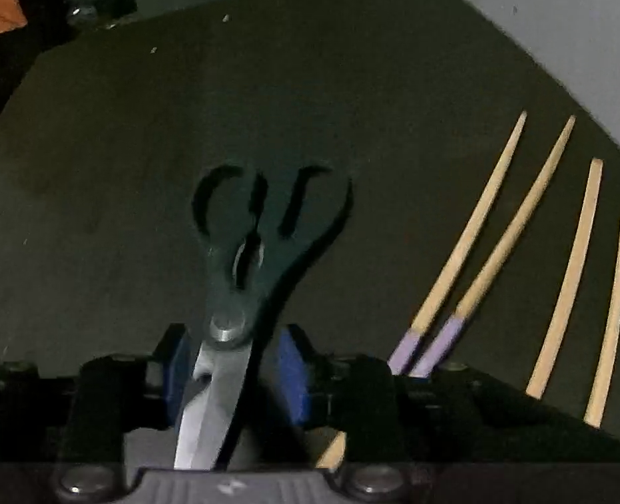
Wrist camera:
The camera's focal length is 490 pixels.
Estimate the real-world distance between point (x=546, y=359) and point (x=448, y=74).
[1] 34.5 centimetres
[2] 22.8 centimetres
[3] 10.0 centimetres
[4] 15.1 centimetres
2
Point (x=284, y=121) — depth?
[1] 66.8 centimetres
[2] 139.5 centimetres
[3] 32.0 centimetres
[4] 291.2 centimetres
3
How far away does point (x=89, y=162) sit from the point where this was shot?
[1] 23.3 centimetres
[2] 32.7 centimetres
2
Checking: how far is point (x=546, y=359) from my camera right now?
[1] 32.7 centimetres
[2] 18.2 centimetres
[3] 58.6 centimetres
[4] 10.2 centimetres
2
quick q: point (x=449, y=55) farther from cam than point (x=234, y=218)?
[1] No
[2] Yes
2
Would you say point (x=448, y=74) or point (x=389, y=263) is farther from the camera?
[1] point (x=448, y=74)
[2] point (x=389, y=263)
1
